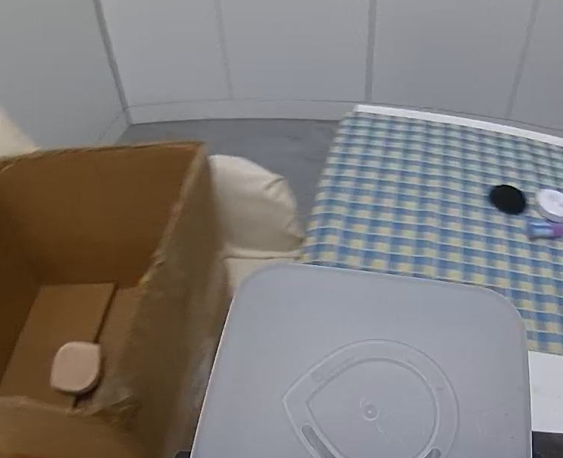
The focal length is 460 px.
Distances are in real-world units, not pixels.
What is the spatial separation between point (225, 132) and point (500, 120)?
0.923m

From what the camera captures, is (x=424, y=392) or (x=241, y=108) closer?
(x=424, y=392)

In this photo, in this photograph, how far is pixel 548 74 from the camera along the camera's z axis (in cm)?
124.5

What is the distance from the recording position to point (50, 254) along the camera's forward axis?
55.6 centimetres

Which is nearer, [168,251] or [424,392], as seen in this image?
[424,392]

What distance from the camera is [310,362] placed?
0.106 m

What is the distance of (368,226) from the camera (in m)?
0.565

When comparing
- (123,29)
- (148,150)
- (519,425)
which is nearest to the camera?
(519,425)

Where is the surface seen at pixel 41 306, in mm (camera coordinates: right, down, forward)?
(-335, 87, 575)

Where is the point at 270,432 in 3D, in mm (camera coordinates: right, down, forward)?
(-3, 45, 98)

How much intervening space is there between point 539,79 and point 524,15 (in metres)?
0.232

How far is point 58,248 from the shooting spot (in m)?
0.546

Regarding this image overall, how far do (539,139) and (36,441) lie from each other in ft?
2.629

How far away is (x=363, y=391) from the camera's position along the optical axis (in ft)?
0.330

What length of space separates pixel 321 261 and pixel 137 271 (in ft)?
0.746

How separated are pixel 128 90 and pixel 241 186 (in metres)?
1.279

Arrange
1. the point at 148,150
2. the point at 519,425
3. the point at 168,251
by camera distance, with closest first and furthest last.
the point at 519,425, the point at 168,251, the point at 148,150

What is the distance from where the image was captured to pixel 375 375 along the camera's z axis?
0.337 ft

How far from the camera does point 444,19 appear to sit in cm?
122.9

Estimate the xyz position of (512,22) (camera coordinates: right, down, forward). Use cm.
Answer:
(63.6, -65.9, 116.8)

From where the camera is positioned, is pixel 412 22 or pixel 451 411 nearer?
pixel 451 411

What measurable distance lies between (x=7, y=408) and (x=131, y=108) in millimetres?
1602

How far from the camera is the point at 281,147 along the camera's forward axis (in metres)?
1.485
